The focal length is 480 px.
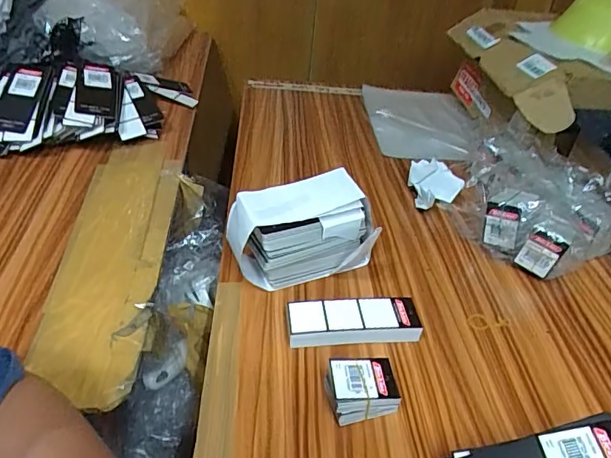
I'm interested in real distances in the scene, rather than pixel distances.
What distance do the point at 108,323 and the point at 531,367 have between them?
390mm

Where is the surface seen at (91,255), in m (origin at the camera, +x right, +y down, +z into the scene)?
(-0.229, 0.028, 0.512)

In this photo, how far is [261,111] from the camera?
0.849 metres

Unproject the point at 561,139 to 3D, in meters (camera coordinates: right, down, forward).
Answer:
(0.341, -0.119, 0.636)

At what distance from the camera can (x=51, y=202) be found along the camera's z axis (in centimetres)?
58.6

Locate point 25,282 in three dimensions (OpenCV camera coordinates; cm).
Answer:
(-27.2, 5.2, 46.5)

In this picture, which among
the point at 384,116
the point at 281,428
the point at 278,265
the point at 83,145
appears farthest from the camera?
the point at 384,116

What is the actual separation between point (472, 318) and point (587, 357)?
11.1 cm

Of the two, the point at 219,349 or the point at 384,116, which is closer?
the point at 219,349

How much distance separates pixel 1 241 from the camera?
0.514 m

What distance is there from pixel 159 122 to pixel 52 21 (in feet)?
0.885

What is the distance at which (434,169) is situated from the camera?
61.1cm

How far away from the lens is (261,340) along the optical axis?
43.8cm

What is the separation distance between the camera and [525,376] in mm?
432

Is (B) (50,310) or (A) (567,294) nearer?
(B) (50,310)

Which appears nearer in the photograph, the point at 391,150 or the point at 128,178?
the point at 128,178

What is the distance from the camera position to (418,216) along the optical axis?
0.598m

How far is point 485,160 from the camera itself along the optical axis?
619 millimetres

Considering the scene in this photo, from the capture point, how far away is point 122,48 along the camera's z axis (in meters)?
0.792

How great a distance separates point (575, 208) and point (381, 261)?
22.9 cm

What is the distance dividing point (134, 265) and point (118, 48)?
0.471 metres

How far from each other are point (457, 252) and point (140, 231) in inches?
14.44

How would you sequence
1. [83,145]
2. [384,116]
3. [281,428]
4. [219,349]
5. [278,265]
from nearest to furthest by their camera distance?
[281,428] → [219,349] → [278,265] → [83,145] → [384,116]
